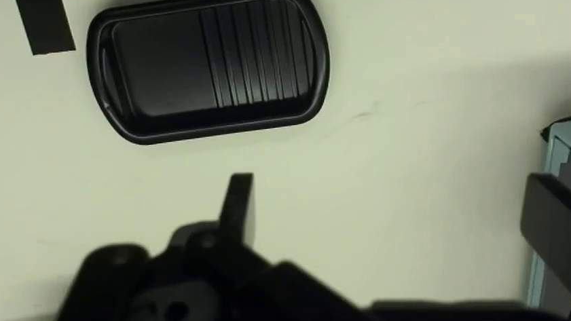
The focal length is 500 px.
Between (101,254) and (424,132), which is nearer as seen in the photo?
(101,254)

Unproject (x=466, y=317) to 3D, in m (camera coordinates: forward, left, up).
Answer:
(0.095, -0.034, -0.029)

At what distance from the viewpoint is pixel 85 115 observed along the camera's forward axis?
22.86 inches

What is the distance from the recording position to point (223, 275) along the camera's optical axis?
0.344 feet

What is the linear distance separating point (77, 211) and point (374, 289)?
1.308ft

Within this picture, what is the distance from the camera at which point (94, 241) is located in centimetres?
65.4

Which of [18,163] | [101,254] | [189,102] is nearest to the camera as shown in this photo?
[101,254]

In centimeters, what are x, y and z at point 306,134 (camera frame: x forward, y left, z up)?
(58.5, -2.5, 3.2)

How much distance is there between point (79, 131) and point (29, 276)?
231 millimetres

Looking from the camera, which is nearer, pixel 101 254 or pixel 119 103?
pixel 101 254

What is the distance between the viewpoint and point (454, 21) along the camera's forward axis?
52.5cm

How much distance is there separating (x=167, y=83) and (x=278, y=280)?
1.602 ft

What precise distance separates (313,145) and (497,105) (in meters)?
0.216

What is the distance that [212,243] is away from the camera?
4.55 inches

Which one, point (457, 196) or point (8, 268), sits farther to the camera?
point (8, 268)

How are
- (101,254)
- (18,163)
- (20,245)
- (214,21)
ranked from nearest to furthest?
1. (101,254)
2. (214,21)
3. (18,163)
4. (20,245)

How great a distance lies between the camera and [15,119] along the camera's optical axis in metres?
0.584

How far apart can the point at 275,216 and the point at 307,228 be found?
0.044 metres

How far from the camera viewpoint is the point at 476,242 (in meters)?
0.646

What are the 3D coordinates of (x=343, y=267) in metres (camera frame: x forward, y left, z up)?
(0.665, -0.077, -0.140)

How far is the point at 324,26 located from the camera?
0.530m

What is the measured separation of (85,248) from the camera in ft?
2.162

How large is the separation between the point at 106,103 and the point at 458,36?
392 millimetres
